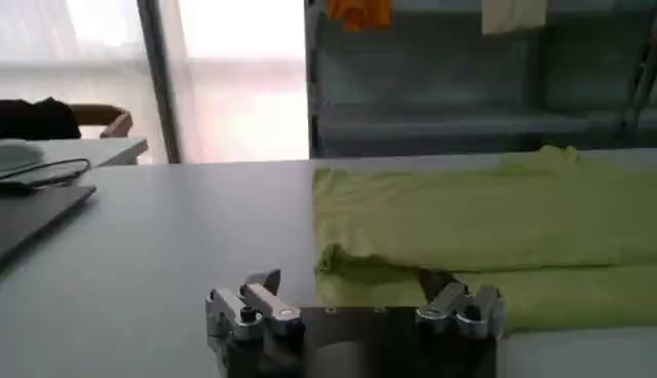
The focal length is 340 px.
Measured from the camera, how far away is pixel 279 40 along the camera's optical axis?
1496mm

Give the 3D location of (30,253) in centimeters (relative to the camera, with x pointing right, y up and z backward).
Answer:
(-26.6, -5.3, -29.8)

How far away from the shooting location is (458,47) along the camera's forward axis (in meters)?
1.343

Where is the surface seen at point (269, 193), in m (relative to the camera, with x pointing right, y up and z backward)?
(-0.074, -0.001, -0.417)

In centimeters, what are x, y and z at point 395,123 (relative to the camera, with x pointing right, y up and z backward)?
(21.2, 22.3, -108.9)

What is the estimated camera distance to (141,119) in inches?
64.33

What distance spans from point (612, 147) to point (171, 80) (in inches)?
68.67

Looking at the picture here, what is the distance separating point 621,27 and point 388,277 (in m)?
1.649

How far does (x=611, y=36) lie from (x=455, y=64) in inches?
23.14

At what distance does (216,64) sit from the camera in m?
1.539

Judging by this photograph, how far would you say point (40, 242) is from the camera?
31.5cm

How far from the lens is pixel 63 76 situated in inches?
60.83

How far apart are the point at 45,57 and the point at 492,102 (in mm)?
1969

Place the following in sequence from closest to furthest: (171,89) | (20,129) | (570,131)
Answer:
(570,131) < (20,129) < (171,89)

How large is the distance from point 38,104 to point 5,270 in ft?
4.849

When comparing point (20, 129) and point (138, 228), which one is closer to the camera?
point (138, 228)

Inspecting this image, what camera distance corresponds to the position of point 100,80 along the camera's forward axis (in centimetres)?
155.9

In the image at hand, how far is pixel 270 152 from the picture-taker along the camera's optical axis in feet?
5.529

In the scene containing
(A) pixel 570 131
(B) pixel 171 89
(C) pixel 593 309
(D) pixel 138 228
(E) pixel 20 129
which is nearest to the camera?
(C) pixel 593 309

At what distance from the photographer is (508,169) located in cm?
47.4

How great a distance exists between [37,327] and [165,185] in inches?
10.05

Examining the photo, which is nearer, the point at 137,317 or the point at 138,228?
the point at 137,317
